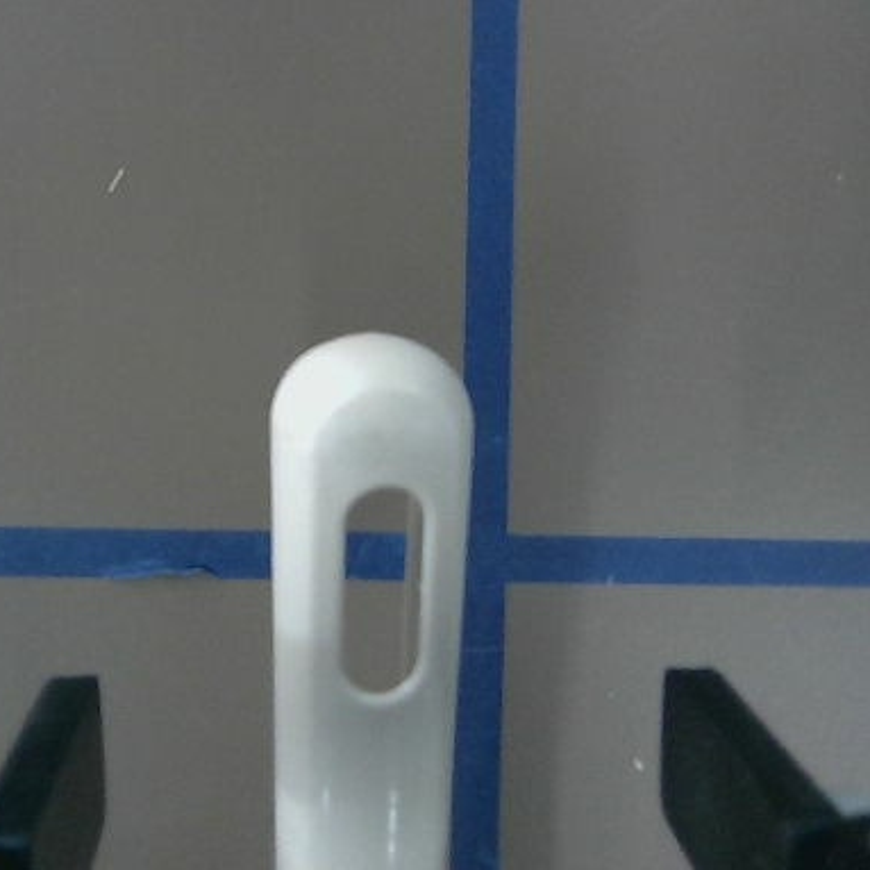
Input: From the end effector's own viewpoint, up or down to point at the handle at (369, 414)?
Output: Up.
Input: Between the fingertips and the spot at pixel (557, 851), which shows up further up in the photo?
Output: The fingertips.
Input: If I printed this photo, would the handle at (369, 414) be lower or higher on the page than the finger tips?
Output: Higher.
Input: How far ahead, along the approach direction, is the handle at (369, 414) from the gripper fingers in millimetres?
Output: 55 mm.
